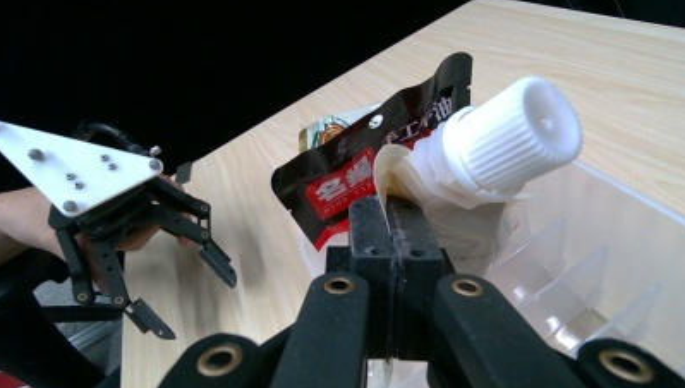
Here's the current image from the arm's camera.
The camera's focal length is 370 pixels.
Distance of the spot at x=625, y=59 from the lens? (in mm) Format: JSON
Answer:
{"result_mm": 358}
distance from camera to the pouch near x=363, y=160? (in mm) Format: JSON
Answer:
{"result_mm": 190}
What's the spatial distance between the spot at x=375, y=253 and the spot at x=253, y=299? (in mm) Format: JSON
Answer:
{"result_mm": 257}
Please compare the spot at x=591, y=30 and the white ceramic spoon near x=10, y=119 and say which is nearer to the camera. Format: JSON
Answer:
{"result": null}
